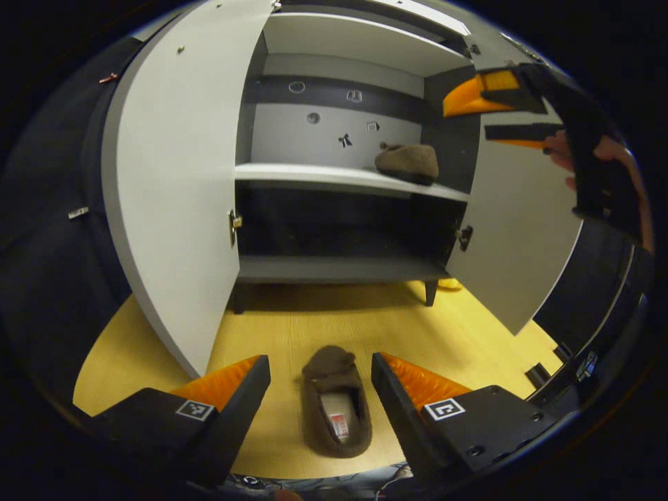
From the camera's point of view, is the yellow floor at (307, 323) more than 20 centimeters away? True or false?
True

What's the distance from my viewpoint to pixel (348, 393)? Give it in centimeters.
Roughly 26.2 centimeters

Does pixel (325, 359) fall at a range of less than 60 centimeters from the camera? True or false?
True

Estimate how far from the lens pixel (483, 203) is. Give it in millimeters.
Roughly 354 millimeters

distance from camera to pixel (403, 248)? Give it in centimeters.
Roughly 56.9 centimeters

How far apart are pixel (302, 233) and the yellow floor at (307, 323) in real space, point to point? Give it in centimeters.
Roughly 26.7 centimeters

